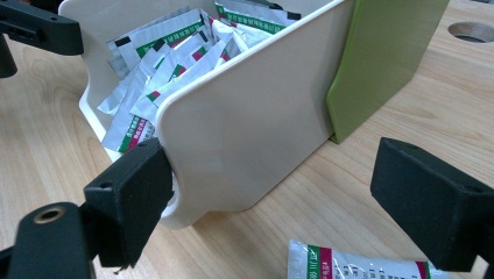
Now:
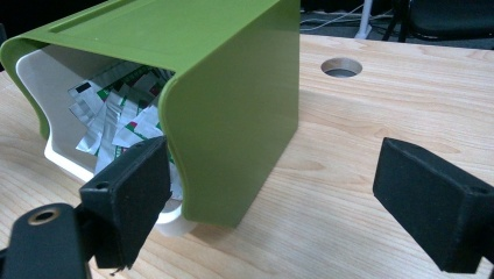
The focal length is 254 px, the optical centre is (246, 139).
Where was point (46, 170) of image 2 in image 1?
hidden
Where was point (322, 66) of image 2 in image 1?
[449, 28]
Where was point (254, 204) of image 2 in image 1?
[359, 130]
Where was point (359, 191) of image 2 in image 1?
[473, 145]
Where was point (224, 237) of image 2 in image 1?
[327, 149]
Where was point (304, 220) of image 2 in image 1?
hidden
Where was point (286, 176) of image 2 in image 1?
[393, 116]
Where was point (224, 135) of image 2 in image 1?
[380, 38]
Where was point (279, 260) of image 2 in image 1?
hidden
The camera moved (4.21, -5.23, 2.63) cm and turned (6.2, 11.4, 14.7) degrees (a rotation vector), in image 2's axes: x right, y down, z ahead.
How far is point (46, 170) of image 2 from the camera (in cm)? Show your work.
In image 1: hidden, so can't triangulate
Depth ≈ 25.3 cm
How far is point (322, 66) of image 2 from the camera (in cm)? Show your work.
In image 1: (449, 28)
Lens distortion: small
Corrected for the turn = (449, 28) rotated by (-6.2, -11.4, -14.7) degrees = (346, 35)
Shift in y = 35 - 66 = -31 px
Pixels from centre = 35 - 139 = -104 px
Depth = (focal length × move down - pixels from centre × move ahead) / shift = (254 × (-5.23) - (-104) × 2.63) / (-31) = (-1328.42 - (-273.52)) / (-31) = -1054.9 / (-31) = 34.0 cm
